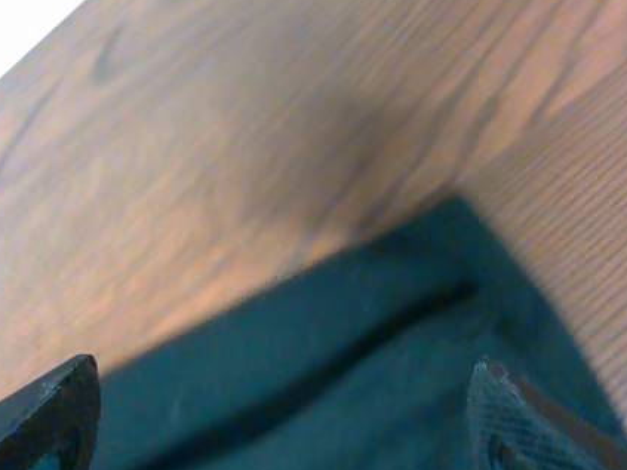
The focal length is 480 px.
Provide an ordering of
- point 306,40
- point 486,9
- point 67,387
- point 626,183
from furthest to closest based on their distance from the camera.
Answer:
point 306,40 > point 486,9 > point 626,183 > point 67,387

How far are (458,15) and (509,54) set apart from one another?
4.1cm

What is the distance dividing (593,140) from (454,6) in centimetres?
11.5

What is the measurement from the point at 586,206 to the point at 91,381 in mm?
239

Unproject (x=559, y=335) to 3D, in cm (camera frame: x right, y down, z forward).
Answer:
(11.6, 4.7, 23.4)

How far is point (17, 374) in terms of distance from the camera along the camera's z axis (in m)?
0.33

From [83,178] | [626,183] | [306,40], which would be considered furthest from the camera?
[83,178]

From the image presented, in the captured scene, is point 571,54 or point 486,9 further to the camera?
point 486,9

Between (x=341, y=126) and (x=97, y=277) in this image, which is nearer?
(x=341, y=126)

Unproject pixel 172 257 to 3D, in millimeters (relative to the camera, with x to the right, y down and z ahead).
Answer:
(-93, 15, 311)

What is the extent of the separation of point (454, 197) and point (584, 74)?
3.70 inches

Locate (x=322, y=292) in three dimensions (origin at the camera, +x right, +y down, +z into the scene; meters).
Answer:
(0.005, 0.032, 0.274)

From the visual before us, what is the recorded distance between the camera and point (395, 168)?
280mm

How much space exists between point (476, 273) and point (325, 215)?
8.9cm

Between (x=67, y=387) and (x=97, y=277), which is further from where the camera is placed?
(x=97, y=277)

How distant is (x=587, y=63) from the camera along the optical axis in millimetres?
261

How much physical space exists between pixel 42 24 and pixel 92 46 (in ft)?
0.23

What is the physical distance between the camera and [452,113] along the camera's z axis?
0.28 meters

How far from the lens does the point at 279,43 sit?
0.33 metres

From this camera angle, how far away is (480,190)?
0.26 metres

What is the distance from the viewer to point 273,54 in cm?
32.6

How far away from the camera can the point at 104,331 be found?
1.029ft

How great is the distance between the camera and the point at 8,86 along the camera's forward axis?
40.7 cm
